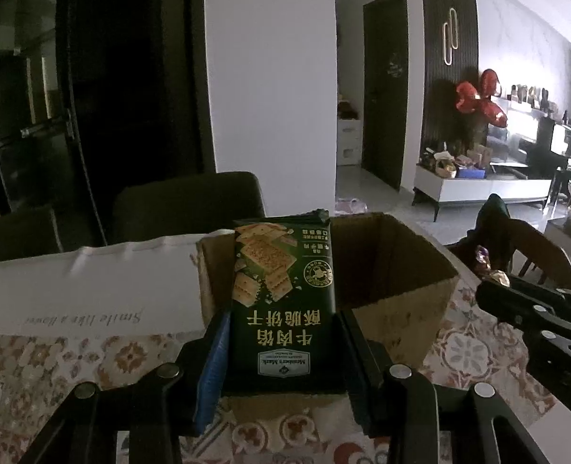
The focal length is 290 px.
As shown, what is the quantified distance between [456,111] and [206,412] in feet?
9.286

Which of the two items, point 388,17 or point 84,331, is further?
point 388,17

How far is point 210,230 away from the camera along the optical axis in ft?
2.143

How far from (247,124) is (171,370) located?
128.8cm

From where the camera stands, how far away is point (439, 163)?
2042 millimetres

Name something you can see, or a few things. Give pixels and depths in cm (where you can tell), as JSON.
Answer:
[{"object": "open cardboard box", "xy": [401, 295]}, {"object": "patterned tablecloth", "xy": [41, 366]}, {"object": "dark green cracker packet", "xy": [282, 305], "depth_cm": 11.5}]

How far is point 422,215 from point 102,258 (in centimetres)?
232.9

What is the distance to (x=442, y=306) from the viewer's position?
24.1 cm

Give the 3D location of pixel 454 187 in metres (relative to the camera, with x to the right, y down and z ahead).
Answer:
(1.344, -0.367, 2.030)

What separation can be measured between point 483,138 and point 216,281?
2.824 m

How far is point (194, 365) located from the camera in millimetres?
77

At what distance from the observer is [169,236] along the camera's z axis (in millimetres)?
614

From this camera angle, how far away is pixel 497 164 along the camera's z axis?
2.341 meters

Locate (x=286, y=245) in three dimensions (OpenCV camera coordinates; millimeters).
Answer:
(0, 6, 132)

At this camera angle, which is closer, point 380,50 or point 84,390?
point 84,390

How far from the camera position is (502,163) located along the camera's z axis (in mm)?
2368

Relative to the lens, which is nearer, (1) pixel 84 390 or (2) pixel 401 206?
(1) pixel 84 390

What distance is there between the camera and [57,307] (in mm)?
403
